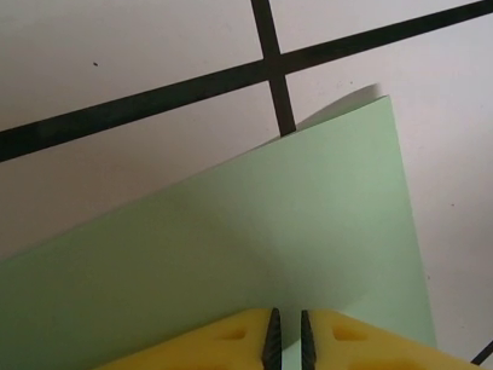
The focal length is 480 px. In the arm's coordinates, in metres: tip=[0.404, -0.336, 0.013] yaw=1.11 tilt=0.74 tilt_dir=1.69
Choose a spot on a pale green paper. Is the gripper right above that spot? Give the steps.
Pale green paper: pixel (297, 225)
Where the gripper would land: (280, 325)
Offset right in the picture: about 0.004 m
Offset up in the picture: about 0.020 m
Picture right, in the arm's axes = (cos(yaw), sin(yaw)) = (cos(1.11), sin(1.11)) = (0.445, 0.896)
Picture up, in the arm's axes = (-sin(yaw), cos(yaw)) = (-0.896, 0.445)
Move = offset right * picture right + offset up * picture up = 0.004 * (0.445, 0.896) + 0.020 * (-0.896, 0.445) = (-0.016, 0.012) m
Target = tip + move = (0.404, -0.336) + (-0.016, 0.012) = (0.388, -0.324) m
Distance to move = sqrt((-0.016)^2 + 0.012^2) = 0.02000 m
Lined up (within 0.02 m)? 0.02000 >= 0.02, so no
